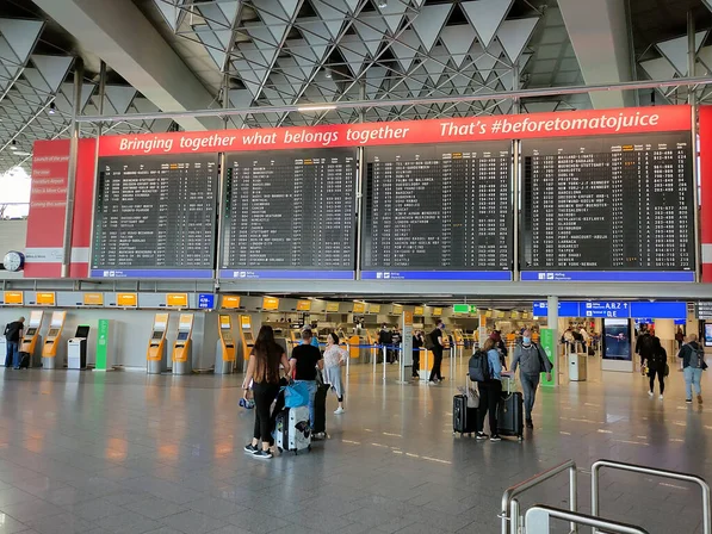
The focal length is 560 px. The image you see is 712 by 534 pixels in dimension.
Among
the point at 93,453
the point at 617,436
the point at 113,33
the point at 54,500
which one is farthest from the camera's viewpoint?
the point at 113,33

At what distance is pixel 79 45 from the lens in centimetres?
1415

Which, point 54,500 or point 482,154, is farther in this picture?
point 482,154

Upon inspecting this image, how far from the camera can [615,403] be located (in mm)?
11471

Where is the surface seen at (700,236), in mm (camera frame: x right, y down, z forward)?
(4872, -430, 7917)

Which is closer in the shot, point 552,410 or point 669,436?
point 669,436

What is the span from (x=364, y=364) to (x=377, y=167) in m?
15.4

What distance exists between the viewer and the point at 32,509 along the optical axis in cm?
426

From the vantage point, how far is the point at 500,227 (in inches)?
342

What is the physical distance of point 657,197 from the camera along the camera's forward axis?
811 centimetres

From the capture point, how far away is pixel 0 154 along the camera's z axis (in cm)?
2542

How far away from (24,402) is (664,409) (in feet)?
38.4

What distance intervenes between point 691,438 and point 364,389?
6959 mm

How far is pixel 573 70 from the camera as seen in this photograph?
14.4m

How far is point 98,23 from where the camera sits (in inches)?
403

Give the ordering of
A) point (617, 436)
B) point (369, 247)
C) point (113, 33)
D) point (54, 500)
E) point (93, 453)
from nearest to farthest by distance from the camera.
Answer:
point (54, 500) → point (93, 453) → point (617, 436) → point (369, 247) → point (113, 33)

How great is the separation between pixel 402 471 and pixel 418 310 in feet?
83.0

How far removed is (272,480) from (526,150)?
20.5 ft

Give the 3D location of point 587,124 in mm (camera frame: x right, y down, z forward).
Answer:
(3490, -2149, 8449)

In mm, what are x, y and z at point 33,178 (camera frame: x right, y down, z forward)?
(-6361, -1755, 11077)

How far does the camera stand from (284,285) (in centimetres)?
1013

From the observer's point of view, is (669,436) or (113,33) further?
(113,33)

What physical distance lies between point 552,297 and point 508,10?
6.88 meters
